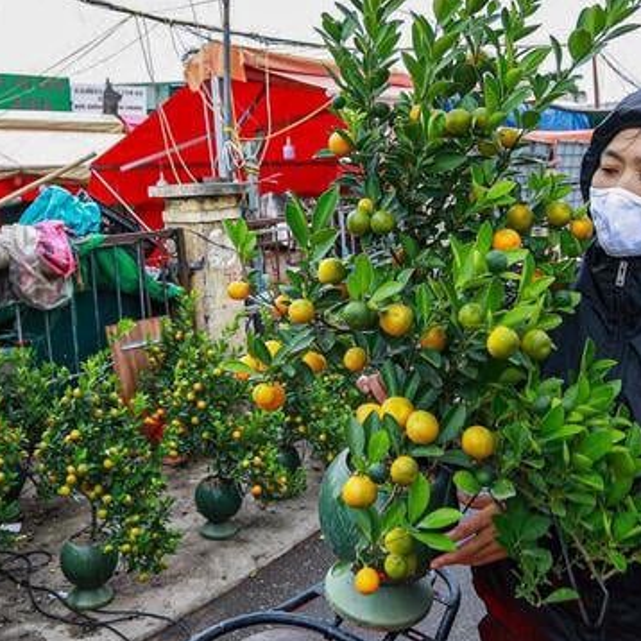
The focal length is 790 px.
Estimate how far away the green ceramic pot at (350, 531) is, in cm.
157.2
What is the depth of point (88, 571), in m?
3.38
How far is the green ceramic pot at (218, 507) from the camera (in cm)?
410.9
